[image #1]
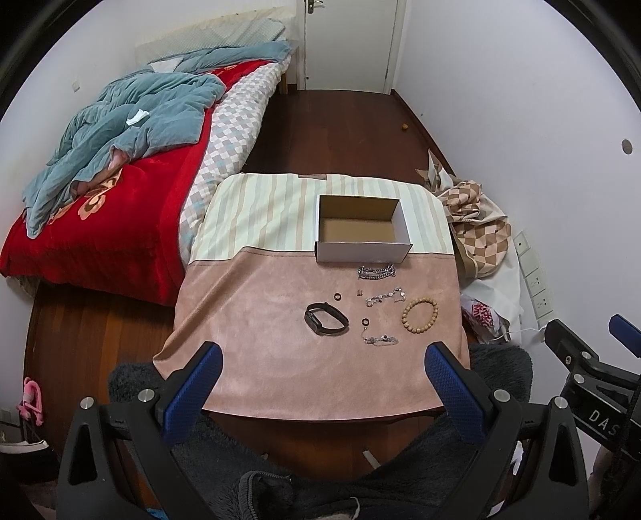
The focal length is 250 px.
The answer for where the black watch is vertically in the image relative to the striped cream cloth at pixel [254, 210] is down.
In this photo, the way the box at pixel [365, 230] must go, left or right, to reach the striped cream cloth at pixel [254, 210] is left.
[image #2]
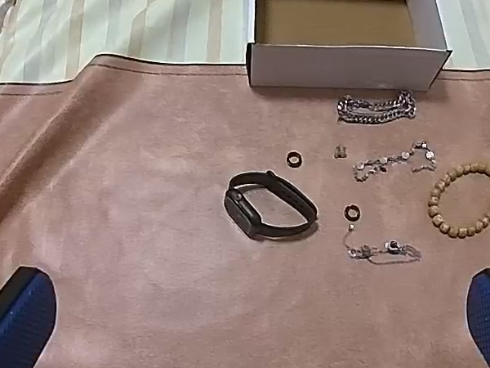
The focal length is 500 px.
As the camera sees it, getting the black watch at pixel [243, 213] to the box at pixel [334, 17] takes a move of 3.6 inches right, 7.3 inches up and 4.0 inches forward.
